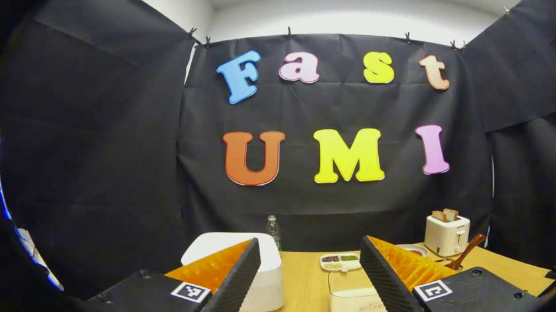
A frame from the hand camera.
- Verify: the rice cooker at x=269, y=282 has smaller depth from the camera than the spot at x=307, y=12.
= Yes.
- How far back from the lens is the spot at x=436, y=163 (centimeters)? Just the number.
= 86.3
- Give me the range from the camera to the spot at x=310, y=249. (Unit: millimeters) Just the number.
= 937
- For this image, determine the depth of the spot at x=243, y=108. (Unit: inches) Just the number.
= 43.7
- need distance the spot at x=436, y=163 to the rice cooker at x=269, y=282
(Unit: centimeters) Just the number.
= 101.1
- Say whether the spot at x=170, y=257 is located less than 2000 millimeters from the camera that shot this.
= Yes.
